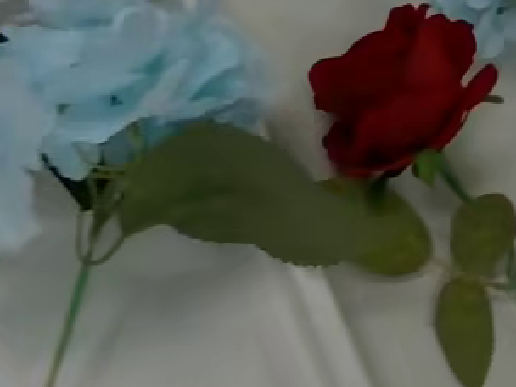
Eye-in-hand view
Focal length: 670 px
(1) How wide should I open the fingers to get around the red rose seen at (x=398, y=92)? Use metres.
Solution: 0.060 metres
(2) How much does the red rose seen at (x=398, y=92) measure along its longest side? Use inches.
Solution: 3.5 inches
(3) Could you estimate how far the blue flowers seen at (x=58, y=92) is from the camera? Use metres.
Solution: 0.221 metres
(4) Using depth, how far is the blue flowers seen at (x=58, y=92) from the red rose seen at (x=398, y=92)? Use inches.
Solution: 5.6 inches
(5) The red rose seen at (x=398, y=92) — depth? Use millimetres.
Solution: 293 millimetres
